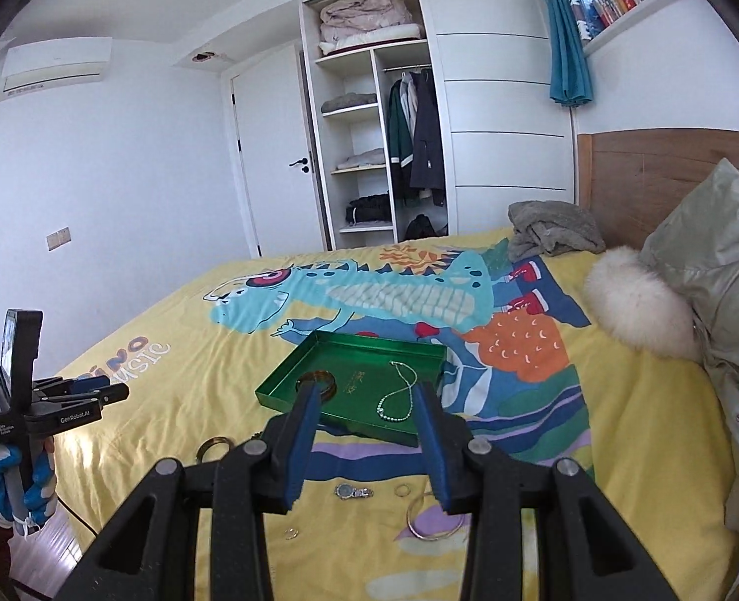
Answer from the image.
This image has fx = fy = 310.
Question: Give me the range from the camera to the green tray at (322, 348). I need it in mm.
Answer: The green tray at (322, 348) appears at a camera distance of 668 millimetres.

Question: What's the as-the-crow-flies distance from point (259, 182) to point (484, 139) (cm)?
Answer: A string stretched from point (259, 182) to point (484, 139) would measure 187.1 centimetres.

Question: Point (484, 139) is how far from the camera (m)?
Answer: In this image, the depth of point (484, 139) is roughly 1.365 metres.

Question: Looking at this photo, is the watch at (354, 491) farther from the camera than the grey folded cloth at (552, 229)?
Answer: No

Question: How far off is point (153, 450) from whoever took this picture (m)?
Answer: The distance between the lens and point (153, 450) is 0.408 metres.

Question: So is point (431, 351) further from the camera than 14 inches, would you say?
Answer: Yes

